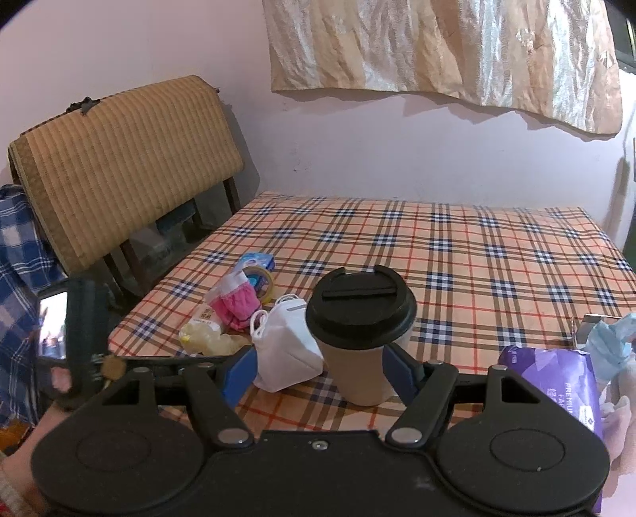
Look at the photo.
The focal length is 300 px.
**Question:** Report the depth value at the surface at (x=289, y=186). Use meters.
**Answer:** 1.173m

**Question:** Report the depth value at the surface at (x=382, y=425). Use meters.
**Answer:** 0.243m

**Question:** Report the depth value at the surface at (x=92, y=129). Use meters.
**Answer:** 0.551m

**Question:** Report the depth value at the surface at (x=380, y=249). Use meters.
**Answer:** 0.470m

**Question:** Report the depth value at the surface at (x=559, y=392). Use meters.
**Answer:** 0.154m

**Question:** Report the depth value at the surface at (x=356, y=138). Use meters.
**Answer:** 0.954m

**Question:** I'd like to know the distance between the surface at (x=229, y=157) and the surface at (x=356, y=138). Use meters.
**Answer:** 0.453m

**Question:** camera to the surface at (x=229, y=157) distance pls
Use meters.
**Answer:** 0.952m

